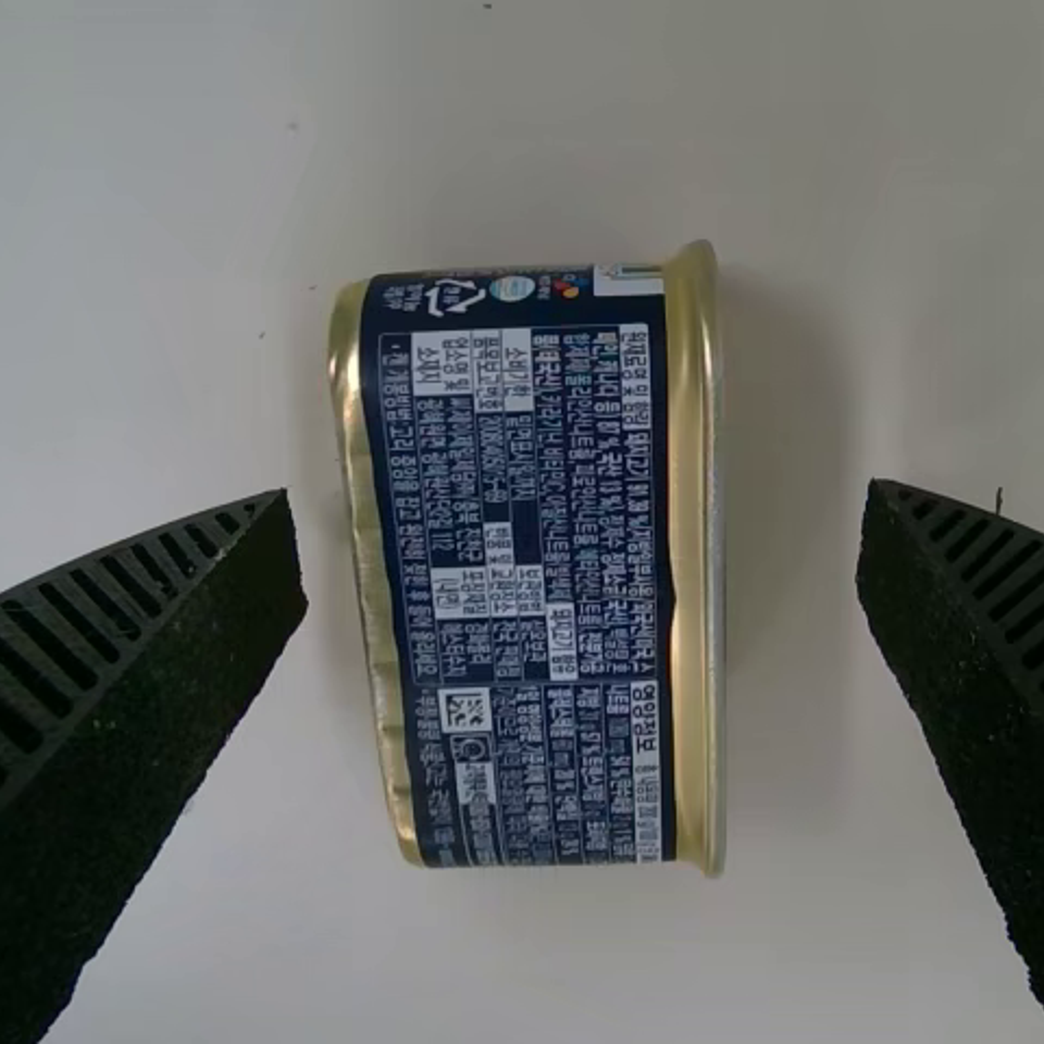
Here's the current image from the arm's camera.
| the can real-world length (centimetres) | 8.9 |
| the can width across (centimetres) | 5.1 |
